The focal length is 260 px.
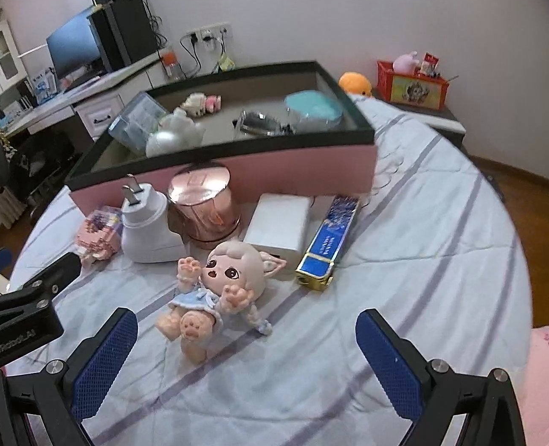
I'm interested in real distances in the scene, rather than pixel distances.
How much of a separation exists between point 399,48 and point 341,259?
1.380 m

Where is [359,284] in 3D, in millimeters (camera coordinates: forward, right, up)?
(162, 56, -39)

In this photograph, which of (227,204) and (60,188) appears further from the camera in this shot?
(60,188)

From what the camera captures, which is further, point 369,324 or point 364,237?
point 364,237

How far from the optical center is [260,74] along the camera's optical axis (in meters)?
0.347

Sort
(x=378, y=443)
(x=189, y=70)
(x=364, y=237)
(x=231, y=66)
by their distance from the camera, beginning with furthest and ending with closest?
(x=189, y=70) > (x=231, y=66) > (x=364, y=237) > (x=378, y=443)

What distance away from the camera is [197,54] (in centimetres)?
118.6

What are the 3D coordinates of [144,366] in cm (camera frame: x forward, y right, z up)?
(13.2, -8.0, -9.0)

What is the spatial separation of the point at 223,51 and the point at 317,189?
4.362 feet

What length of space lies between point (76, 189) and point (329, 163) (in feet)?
0.761

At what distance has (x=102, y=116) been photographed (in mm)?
948

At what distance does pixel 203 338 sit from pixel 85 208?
0.200m

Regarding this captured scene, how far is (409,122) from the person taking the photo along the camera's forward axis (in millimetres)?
298

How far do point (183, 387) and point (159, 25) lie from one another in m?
1.636

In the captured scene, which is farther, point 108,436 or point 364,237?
point 364,237

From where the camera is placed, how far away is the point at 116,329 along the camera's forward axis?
0.080 meters

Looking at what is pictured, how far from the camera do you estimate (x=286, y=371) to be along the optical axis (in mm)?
129

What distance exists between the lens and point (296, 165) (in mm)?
197

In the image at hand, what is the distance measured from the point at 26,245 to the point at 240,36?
1.351 m

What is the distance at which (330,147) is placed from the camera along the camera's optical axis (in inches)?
7.37

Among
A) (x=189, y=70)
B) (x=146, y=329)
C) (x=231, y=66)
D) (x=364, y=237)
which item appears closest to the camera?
(x=146, y=329)

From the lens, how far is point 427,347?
12.5 centimetres

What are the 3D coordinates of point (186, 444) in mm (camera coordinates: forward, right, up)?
(99, -45, -121)
